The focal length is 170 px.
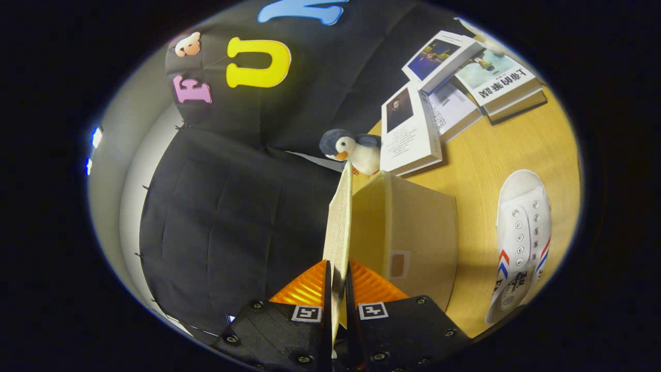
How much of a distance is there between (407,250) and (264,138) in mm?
1134

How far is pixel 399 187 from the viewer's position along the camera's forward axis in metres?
0.19

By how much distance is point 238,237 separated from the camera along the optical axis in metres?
0.84

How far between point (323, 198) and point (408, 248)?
952 mm

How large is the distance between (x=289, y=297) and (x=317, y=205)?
1.00 metres

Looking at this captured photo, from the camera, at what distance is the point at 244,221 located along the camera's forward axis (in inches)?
35.05

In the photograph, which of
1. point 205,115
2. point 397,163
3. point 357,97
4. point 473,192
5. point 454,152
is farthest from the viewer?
point 205,115

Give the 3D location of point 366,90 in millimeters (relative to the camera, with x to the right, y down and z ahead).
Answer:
(118, -458, 541)

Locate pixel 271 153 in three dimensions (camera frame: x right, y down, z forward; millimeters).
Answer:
(-441, -305, 1072)

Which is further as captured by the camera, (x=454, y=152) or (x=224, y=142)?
(x=224, y=142)

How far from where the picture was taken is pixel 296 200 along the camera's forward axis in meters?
1.05

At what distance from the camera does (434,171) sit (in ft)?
1.06

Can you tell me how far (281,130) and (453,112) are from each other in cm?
89.8

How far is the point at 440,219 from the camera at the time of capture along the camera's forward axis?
20.7cm

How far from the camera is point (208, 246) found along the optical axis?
74.0cm

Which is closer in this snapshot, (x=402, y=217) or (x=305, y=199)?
(x=402, y=217)

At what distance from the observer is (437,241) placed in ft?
0.63

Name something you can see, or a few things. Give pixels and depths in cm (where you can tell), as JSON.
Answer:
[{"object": "counter", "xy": [480, 160]}, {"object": "storage box", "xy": [408, 232], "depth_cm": 17.2}]
